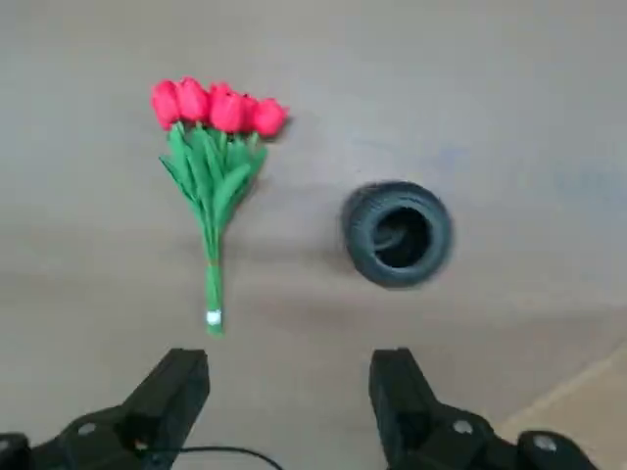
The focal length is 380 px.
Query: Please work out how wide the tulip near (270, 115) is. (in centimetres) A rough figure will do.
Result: About 4 cm, judging by the image.
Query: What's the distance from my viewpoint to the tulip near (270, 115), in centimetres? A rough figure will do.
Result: The depth is 44 cm.
